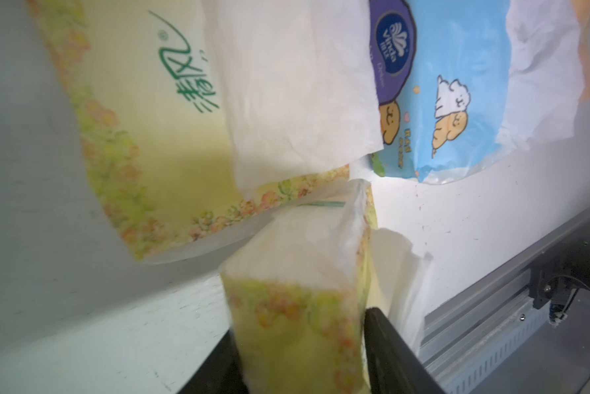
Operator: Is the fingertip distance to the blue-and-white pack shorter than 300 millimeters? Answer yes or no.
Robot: yes
